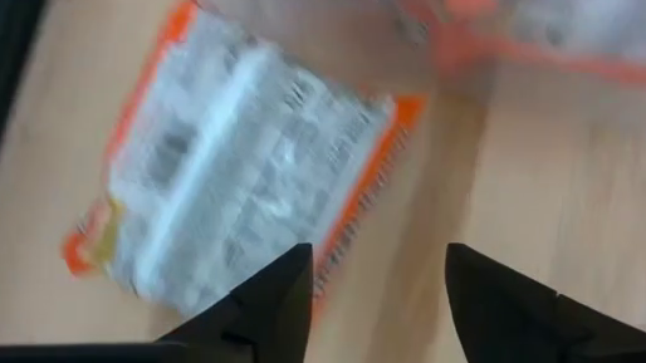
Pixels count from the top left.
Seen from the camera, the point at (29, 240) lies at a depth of 8.0 in.
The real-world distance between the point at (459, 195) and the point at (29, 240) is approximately 8.3 in.
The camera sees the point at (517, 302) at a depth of 2.7 in.
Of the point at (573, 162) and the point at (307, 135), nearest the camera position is the point at (307, 135).
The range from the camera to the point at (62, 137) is 8.2 in.
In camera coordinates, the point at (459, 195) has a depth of 7.7 in.
